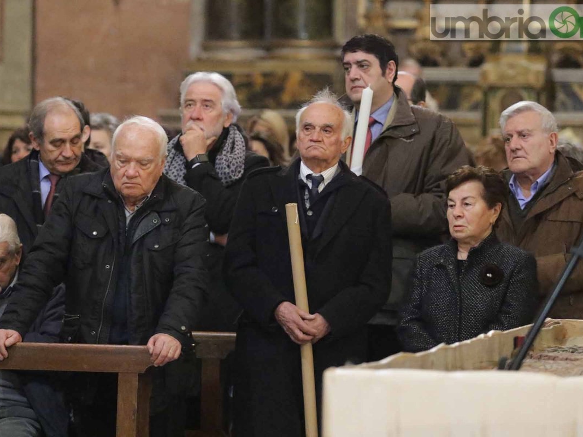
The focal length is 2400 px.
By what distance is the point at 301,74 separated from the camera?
22.4 m

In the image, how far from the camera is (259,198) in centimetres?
952

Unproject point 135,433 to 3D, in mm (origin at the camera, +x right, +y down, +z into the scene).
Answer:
(-573, 793, 8817)

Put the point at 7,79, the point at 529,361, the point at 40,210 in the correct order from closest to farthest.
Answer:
1. the point at 529,361
2. the point at 40,210
3. the point at 7,79

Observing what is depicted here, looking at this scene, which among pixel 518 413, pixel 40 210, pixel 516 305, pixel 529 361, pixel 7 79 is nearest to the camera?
pixel 518 413

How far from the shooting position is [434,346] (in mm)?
9160

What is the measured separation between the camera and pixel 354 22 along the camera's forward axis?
956 inches

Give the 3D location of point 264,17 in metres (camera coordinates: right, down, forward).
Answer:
(-0.27, -2.00, 23.86)

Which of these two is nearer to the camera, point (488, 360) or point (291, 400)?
point (488, 360)

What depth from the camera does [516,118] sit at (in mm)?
10310

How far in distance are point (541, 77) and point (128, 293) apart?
14765mm

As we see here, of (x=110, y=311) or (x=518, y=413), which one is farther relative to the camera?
(x=110, y=311)

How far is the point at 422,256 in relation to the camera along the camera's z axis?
31.2 feet

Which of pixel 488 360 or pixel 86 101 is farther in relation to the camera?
pixel 86 101

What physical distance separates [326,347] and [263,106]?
13.4 metres

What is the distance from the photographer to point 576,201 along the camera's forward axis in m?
10.1

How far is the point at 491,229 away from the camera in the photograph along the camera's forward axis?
950 centimetres

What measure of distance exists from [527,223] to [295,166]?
1.20 meters

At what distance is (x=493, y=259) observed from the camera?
9.29 m

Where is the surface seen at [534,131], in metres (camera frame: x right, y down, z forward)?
(1.03, -0.37, 10.22)

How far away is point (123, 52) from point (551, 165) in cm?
1338

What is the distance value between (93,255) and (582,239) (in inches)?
143

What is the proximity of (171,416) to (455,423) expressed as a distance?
4500 mm
